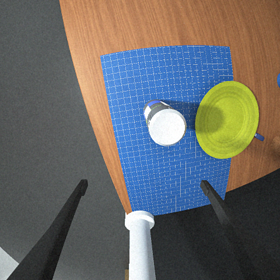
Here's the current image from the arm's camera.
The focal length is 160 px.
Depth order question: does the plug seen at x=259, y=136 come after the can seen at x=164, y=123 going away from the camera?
Yes.
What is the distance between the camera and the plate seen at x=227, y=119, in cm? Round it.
Around 34 cm.
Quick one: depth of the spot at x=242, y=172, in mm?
Around 408 mm.
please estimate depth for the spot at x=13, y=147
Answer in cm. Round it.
Around 131 cm.
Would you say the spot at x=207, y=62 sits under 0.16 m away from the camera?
No.
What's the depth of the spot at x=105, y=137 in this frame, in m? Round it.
Around 0.35 m.
